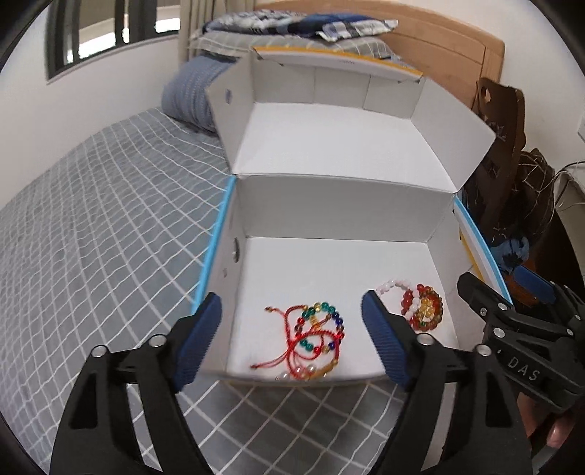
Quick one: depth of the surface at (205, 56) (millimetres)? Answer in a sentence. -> The surface at (205, 56) appears at a camera distance of 580 mm.
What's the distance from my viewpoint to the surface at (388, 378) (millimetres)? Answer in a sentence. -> Seen from the camera, the surface at (388, 378) lies at a depth of 220 mm.
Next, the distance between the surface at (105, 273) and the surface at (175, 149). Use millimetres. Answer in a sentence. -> In the real scene, the surface at (105, 273) and the surface at (175, 149) are separated by 483 mm, point to point.
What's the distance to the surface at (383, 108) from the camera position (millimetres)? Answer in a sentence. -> Along the camera's viewing axis, the surface at (383, 108) is 384 mm out.
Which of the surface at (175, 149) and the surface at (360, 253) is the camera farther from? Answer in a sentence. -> Between the surface at (175, 149) and the surface at (360, 253), the more distant from the lens is the surface at (175, 149).
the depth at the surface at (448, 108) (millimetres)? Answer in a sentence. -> Measured from the camera, the surface at (448, 108) is 267 mm away.
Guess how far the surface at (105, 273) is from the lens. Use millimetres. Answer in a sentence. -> The distance between the lens and the surface at (105, 273) is 293 mm.
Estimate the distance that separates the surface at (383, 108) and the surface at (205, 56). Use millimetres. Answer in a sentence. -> The direct distance between the surface at (383, 108) and the surface at (205, 56) works out to 681 mm.
